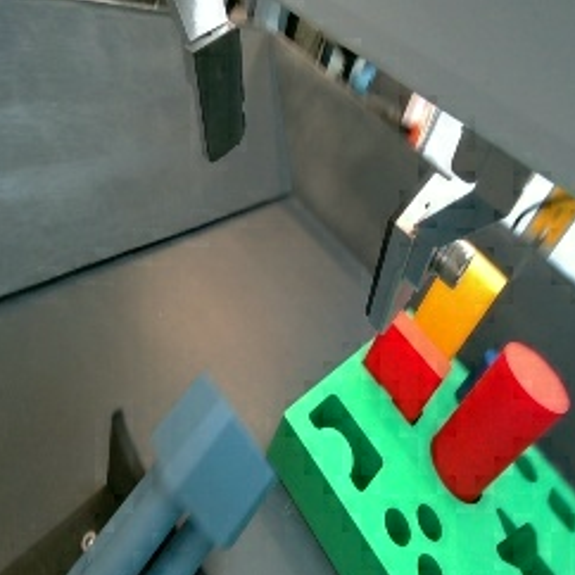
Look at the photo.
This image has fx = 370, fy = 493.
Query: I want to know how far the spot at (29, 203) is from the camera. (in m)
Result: 0.340 meters.
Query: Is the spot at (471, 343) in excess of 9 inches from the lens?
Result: Yes.
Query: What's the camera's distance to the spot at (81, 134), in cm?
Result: 37.9 centimeters.
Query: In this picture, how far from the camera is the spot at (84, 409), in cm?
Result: 29.8 centimeters.
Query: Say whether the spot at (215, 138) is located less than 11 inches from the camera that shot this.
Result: Yes.
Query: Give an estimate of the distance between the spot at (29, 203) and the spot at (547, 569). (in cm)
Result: 51.9 centimeters.
